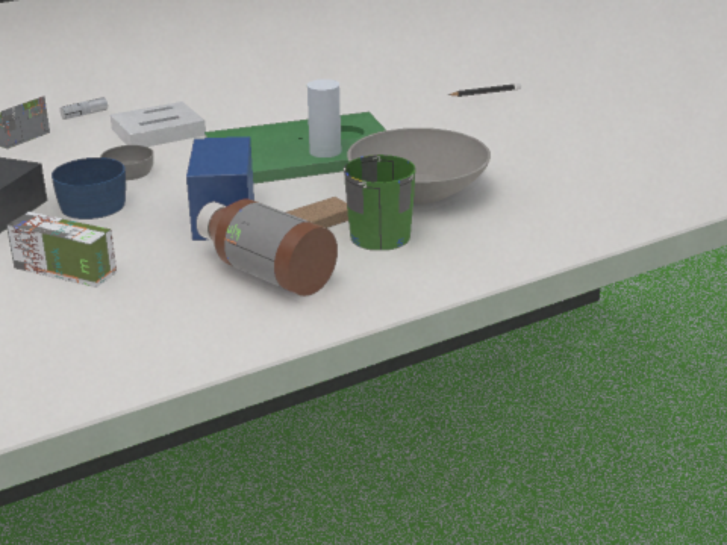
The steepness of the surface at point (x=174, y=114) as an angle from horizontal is 2 deg.
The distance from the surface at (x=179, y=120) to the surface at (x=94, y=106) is 12.2 cm.
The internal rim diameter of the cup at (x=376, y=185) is 5.7 cm.
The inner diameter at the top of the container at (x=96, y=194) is 6.2 cm.
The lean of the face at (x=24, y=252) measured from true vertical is 0 deg.
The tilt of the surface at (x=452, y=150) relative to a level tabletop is 48 deg.
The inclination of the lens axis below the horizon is 28 deg.
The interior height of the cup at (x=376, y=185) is 5.7 cm.
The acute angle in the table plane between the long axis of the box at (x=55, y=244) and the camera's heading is 65 deg.
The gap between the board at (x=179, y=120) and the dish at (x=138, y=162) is 3.2 cm.
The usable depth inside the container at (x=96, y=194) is 2.8 cm.
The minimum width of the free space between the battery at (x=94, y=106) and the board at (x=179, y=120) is 5.3 cm.
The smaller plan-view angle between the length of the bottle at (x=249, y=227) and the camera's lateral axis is 41 deg.
